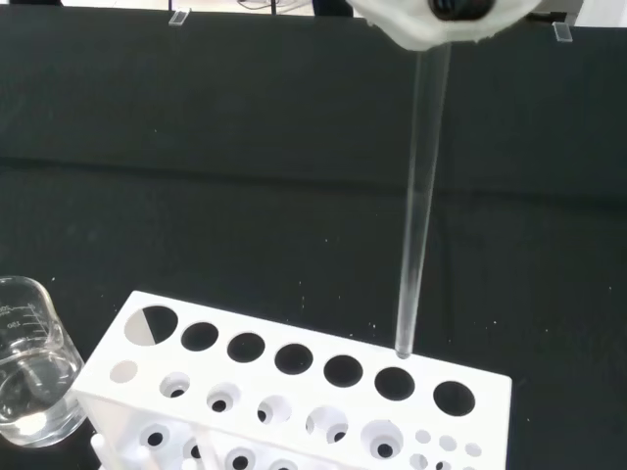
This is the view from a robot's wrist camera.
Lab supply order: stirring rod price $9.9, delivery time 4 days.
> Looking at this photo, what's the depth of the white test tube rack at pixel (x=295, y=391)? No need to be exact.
around 32 cm
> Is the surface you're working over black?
Yes, it's black.
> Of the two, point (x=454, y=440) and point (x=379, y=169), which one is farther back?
point (x=379, y=169)
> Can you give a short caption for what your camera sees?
Glass rod held above a white rack
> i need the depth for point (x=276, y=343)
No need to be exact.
around 34 cm
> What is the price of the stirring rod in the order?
$9.9
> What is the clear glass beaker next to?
The beaker is next to the left end of the white rack.
